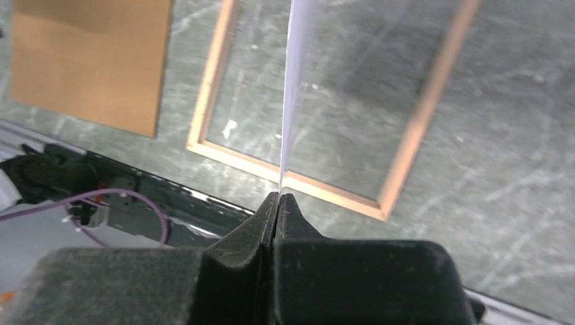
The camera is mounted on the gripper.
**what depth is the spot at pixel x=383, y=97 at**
Around 16.9 inches.

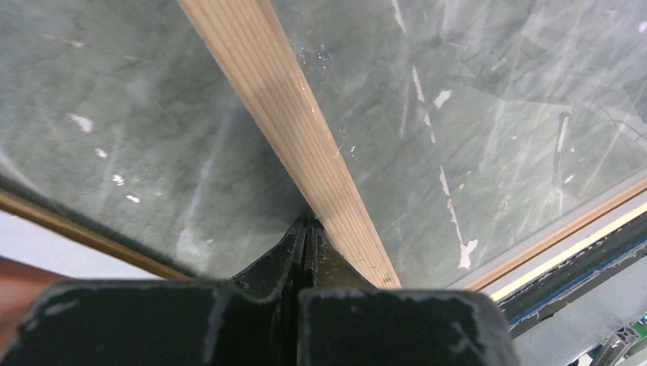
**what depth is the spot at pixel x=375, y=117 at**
Around 5.2 inches.

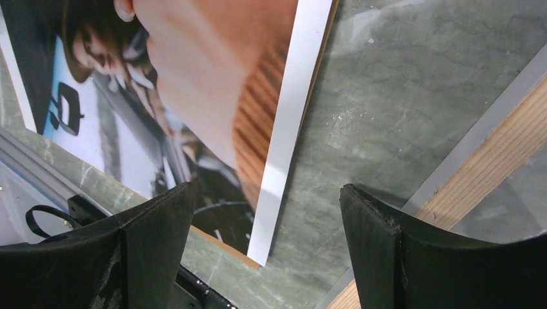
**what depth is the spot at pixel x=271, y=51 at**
Around 5.6 inches.

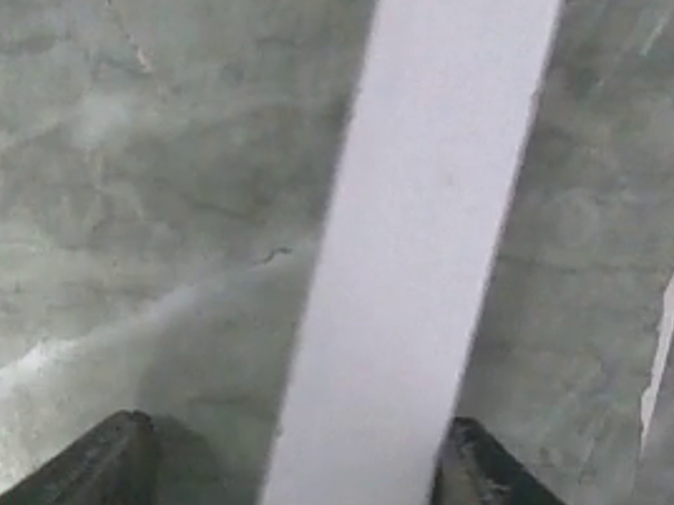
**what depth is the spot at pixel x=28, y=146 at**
Around 5.7 inches.

